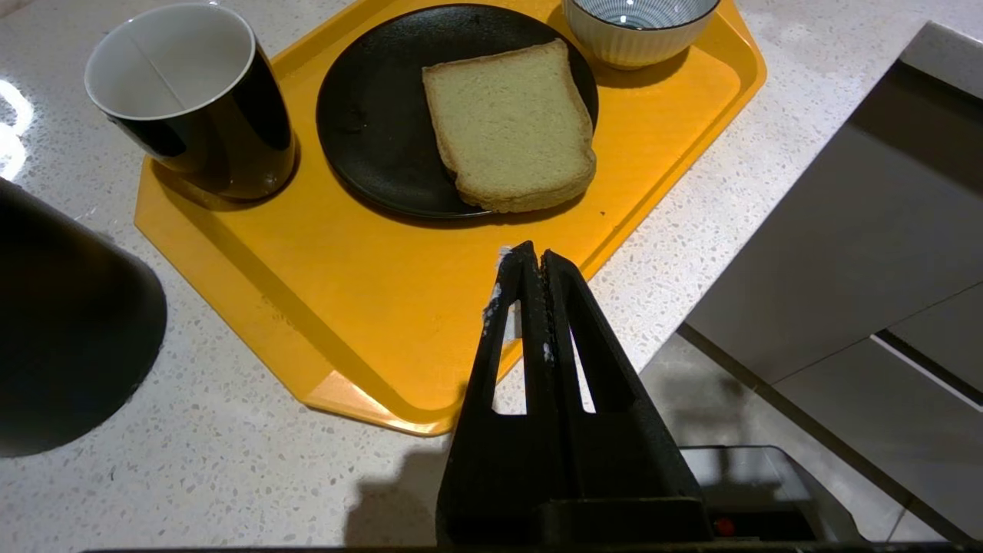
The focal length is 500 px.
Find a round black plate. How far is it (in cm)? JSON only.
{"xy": [373, 114], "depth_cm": 36.7}
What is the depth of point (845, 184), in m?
0.60
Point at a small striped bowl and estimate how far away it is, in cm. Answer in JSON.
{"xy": [636, 31], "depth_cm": 33.2}
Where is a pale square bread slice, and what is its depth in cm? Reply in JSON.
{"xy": [510, 117], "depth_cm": 34.5}
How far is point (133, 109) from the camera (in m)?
0.29
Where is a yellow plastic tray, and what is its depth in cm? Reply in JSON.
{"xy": [349, 289], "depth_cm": 31.8}
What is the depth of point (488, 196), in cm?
30.7
